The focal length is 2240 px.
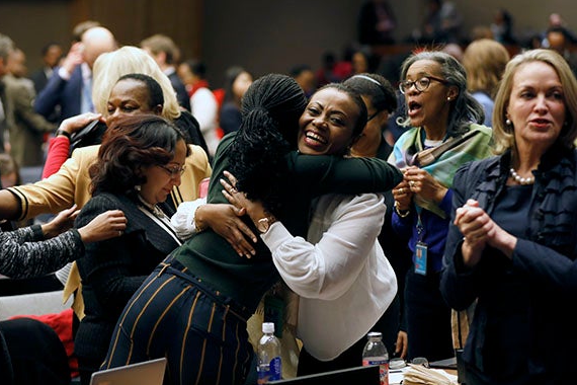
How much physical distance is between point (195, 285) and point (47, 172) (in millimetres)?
2481

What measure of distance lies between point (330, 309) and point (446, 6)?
2526 centimetres

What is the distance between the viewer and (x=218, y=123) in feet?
73.4

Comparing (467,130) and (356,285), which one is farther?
(467,130)

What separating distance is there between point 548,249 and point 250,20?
1055 inches

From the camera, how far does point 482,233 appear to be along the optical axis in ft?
16.3

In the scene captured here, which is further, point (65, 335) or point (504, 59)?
point (504, 59)

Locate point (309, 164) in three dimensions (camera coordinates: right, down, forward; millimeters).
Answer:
(56, -75, 5993)

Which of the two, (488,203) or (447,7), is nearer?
(488,203)

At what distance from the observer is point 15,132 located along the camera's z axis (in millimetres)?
19686

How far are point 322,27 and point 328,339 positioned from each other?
85.3 ft

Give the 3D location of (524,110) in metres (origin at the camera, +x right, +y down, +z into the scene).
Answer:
(0.56, -0.19, 5.29)

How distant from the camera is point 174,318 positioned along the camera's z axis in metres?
6.17

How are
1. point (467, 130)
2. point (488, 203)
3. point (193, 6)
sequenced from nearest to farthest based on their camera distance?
point (488, 203), point (467, 130), point (193, 6)

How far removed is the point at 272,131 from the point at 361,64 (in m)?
18.9

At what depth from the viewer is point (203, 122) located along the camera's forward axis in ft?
64.5

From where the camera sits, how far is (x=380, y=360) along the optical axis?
264 inches

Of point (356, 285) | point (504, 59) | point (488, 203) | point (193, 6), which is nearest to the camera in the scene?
point (488, 203)

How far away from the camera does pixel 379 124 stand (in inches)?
342

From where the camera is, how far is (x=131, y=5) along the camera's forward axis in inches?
1079

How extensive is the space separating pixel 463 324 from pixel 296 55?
2518 cm

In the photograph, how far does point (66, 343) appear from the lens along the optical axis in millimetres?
9204

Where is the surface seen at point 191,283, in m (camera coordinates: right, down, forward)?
(-0.27, 0.25, 6.19)
